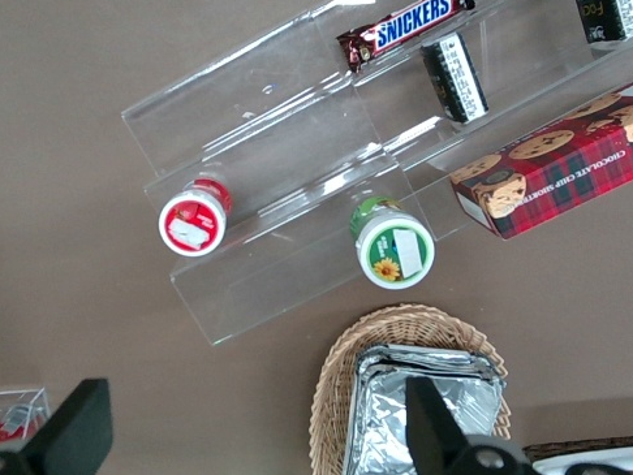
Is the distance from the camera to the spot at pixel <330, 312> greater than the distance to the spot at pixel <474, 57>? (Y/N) Y.
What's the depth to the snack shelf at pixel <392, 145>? Roughly 0.569 m.
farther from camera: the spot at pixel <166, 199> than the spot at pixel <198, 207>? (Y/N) Y.
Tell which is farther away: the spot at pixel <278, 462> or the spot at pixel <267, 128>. The spot at pixel <278, 462>.
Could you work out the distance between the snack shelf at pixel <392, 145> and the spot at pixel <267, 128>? Roughly 0.139 m.
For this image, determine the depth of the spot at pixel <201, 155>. Roughly 0.554 m.
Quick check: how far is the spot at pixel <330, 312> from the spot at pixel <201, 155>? Roughly 0.238 m.
